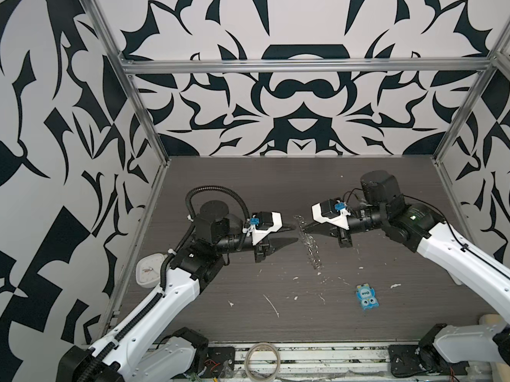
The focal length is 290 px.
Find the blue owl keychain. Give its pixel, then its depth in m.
(366, 295), 0.850 m
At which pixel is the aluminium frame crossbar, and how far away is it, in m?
(126, 65), 0.928 m
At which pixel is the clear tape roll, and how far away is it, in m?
(259, 381), 0.714 m
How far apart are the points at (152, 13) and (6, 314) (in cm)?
81.0
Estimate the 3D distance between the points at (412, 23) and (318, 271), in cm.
80.4
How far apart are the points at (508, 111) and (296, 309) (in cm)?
88.2
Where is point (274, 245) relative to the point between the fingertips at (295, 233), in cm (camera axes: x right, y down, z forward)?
-4.7, 1.7, -5.4
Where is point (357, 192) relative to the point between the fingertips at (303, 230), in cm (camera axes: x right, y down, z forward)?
11.0, -8.9, -5.2
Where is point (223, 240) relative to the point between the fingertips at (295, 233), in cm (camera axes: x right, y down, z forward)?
-15.4, 0.5, -6.4
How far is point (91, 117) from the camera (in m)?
0.831
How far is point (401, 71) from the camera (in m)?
0.991
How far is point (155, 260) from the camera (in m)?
0.900
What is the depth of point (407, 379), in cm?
72.9
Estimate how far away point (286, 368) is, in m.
0.747
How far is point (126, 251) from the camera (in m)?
1.010
